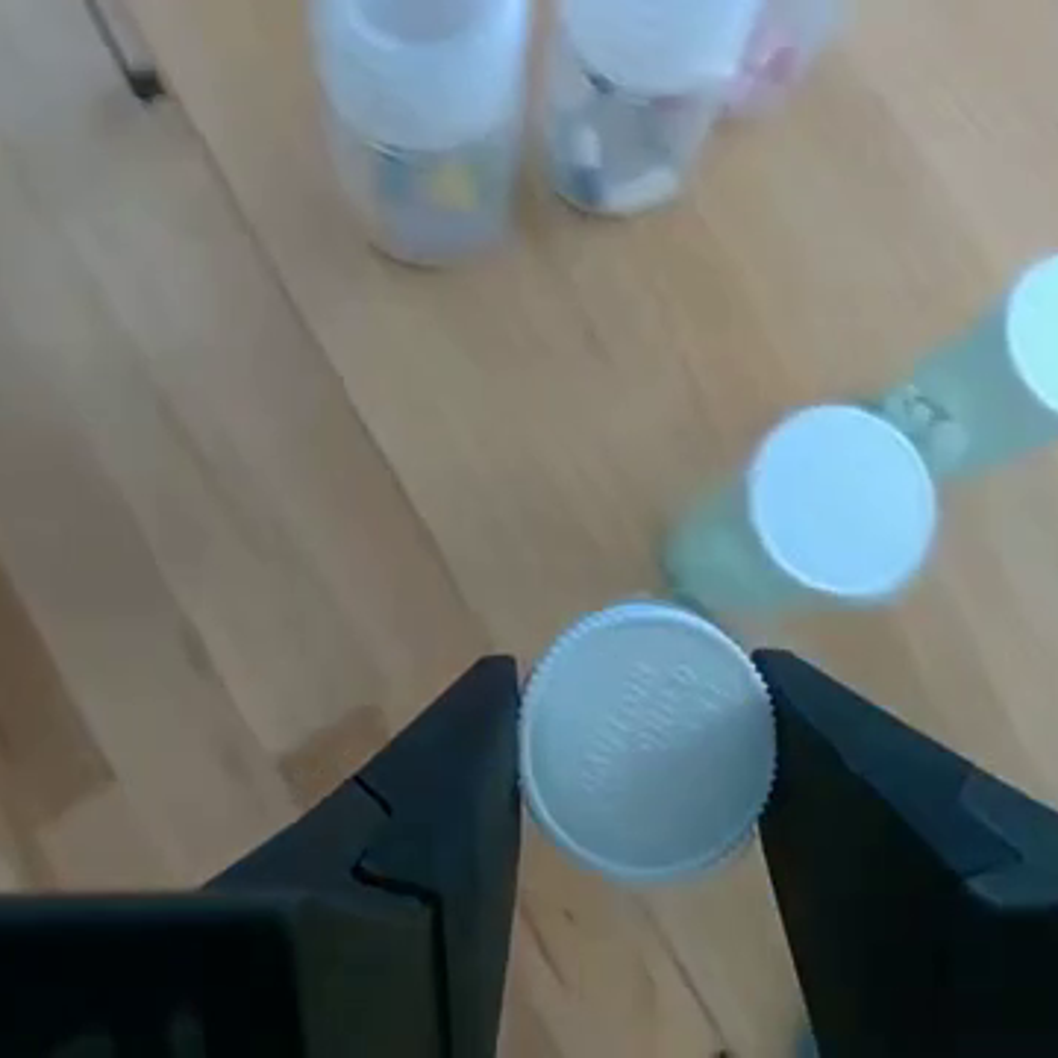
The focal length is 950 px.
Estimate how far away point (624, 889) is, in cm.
31.9
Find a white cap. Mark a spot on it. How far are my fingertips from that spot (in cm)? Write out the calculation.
Where the fingertips would meet: at (643, 691), depth ≈ 10.9 cm
White cap: at (645, 721), depth ≈ 9.3 cm
Forward = object depth - fingertip depth = 9.3 - 10.9 = -1.6 cm
Right of the fingertips ≈ -0.1 cm
Down from the fingertips ≈ 0.0 cm
Straight-line distance = sqrt(forward^2 + right^2 + down^2) = sqrt((-1.6)^2 + (-0.1)^2 + 0.0^2) = 1.6 cm
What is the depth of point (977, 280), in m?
0.205
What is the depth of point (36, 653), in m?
0.308
